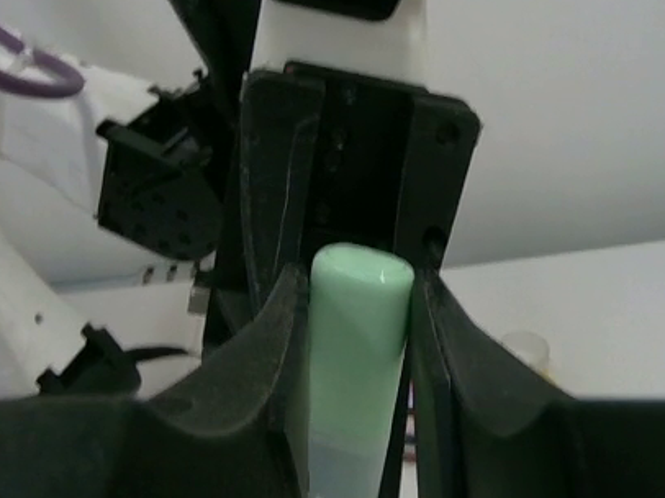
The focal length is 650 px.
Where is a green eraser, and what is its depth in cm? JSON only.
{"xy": [359, 284], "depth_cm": 12.8}
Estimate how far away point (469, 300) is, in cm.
68.6
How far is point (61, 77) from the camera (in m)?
0.305
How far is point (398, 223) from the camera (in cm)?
18.5
